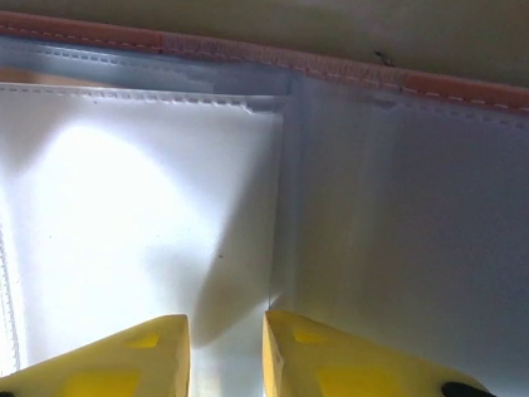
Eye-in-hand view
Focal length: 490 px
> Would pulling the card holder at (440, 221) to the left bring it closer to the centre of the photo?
yes
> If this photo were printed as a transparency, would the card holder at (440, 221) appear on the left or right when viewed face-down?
left
